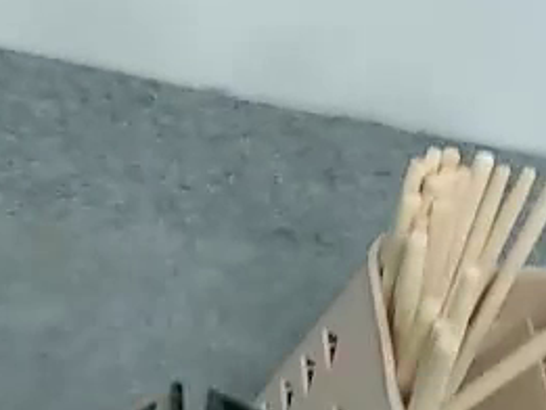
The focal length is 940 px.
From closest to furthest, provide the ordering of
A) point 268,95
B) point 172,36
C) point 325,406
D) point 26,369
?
1. point 325,406
2. point 26,369
3. point 172,36
4. point 268,95

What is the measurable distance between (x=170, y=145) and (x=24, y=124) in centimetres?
7.7

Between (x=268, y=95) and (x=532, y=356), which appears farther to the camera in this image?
(x=268, y=95)

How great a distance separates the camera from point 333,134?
565mm

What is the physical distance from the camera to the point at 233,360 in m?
0.43

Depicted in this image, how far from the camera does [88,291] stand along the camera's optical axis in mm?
418

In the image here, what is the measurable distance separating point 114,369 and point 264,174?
16.0 cm

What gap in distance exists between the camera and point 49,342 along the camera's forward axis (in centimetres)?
39.4

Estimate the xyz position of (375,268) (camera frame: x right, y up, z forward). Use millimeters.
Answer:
(30, -19, 274)

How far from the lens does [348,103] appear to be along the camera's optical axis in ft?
1.92

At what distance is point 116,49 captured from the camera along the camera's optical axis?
1.700 ft

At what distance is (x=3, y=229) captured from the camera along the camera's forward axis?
0.42 meters

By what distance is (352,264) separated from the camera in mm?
502

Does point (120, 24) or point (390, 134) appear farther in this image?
point (390, 134)

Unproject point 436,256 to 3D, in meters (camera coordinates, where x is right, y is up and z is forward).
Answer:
(0.045, -0.014, 0.260)

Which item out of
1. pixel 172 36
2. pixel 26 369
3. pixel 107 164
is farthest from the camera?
pixel 172 36

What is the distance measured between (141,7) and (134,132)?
0.215 ft

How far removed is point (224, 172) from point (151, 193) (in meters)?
0.05

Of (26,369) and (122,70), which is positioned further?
(122,70)

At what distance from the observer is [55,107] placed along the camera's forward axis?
1.583ft

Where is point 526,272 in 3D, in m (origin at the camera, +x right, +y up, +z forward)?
(0.080, -0.021, 0.297)

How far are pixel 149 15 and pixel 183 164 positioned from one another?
0.08m

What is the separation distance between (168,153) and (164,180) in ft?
0.07
